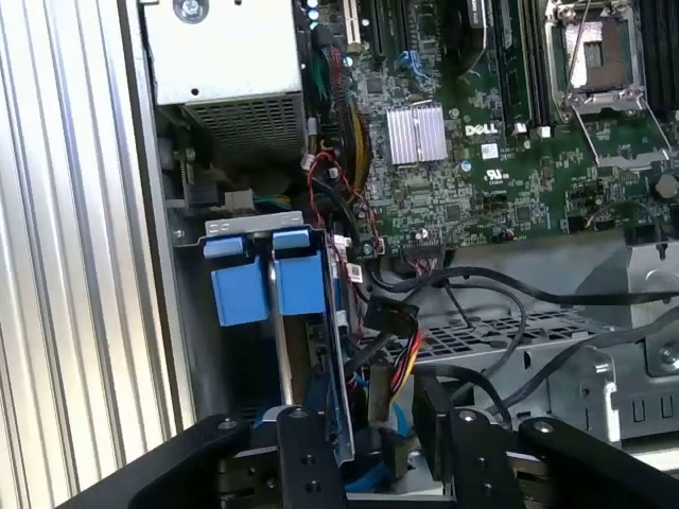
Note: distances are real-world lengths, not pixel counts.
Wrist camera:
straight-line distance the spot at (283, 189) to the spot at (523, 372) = 21.4 cm.
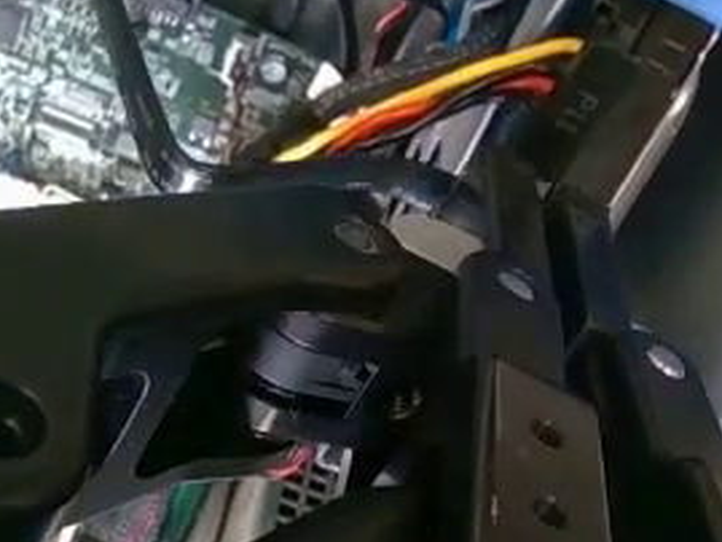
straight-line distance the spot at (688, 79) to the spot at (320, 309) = 8.7 cm.
